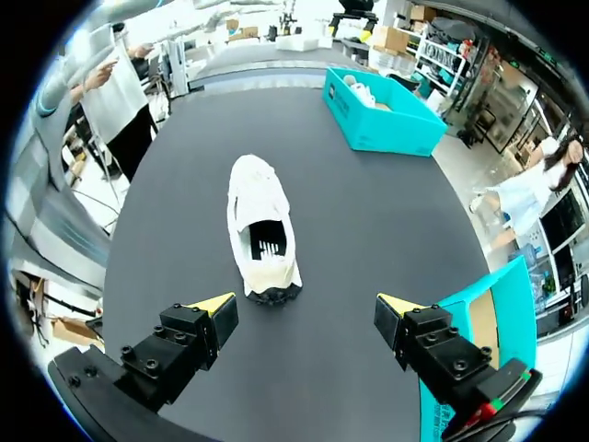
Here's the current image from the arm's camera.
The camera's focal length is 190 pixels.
Which one is closer to the lens, the spot at [217, 98] or the spot at [296, 220], in this image?
Answer:
the spot at [296, 220]
Range to the spot at [201, 231]?
Answer:
341 mm
The spot at [204, 289] — depth?
Answer:
290 mm
